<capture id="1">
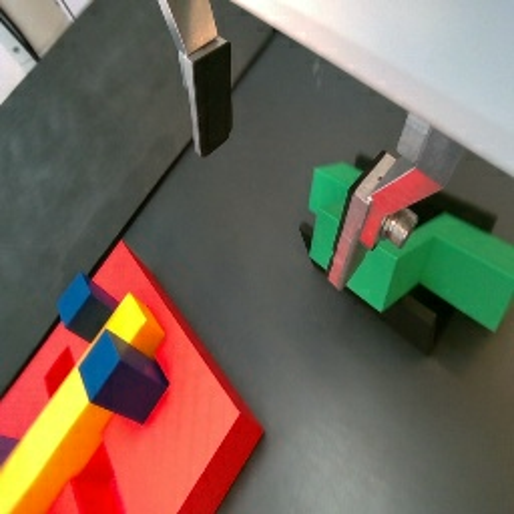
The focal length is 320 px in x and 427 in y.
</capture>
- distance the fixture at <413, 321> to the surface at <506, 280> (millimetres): 58
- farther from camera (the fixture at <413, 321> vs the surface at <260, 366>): surface at <260, 366>
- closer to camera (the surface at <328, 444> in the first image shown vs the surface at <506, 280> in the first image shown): surface at <506, 280> in the first image shown
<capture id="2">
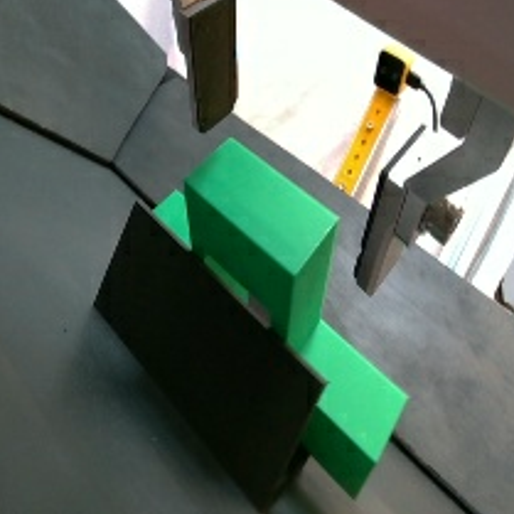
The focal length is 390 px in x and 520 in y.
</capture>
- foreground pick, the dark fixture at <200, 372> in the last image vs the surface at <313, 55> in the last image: dark fixture at <200, 372> in the last image
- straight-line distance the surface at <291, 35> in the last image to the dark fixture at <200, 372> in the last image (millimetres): 598
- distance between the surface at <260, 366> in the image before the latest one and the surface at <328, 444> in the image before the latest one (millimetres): 80
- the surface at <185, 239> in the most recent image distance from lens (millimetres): 222
